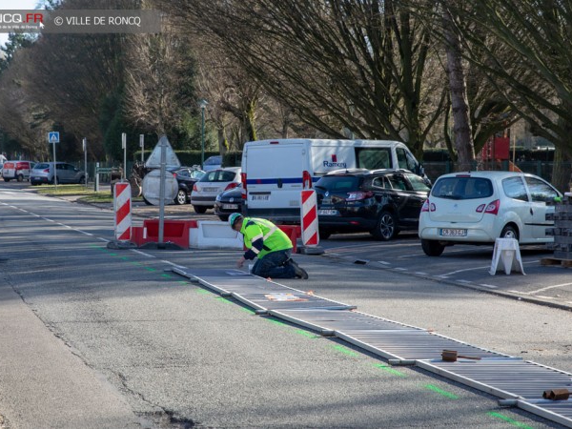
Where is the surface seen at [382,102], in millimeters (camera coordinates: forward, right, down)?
(32459, 3250, -3762)

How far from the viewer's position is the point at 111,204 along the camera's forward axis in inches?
1681

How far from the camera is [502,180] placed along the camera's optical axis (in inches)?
744

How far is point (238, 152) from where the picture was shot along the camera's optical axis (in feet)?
218

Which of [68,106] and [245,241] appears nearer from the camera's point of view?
[245,241]

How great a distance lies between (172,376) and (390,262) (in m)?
10.9

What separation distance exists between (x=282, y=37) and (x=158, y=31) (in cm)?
2842

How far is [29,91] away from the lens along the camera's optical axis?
251 ft

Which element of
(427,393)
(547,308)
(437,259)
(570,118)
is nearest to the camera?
(427,393)

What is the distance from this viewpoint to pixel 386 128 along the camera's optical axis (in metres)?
32.6

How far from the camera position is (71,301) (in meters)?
12.5

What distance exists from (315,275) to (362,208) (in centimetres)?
689

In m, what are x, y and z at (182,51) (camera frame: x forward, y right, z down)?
(60.02, -6.43, -10.17)

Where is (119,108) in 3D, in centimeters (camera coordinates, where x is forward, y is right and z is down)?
(6387, -1101, -704)

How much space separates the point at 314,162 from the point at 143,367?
53.9ft

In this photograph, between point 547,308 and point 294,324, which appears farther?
point 547,308

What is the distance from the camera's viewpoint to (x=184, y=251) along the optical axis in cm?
2006

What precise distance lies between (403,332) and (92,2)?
59355mm

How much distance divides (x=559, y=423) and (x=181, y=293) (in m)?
7.32

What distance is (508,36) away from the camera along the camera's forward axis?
2153 centimetres

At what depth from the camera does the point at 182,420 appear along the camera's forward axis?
22.1 ft

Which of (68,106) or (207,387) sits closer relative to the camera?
(207,387)

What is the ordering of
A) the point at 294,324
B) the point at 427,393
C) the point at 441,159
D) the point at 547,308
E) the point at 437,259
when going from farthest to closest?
1. the point at 441,159
2. the point at 437,259
3. the point at 547,308
4. the point at 294,324
5. the point at 427,393
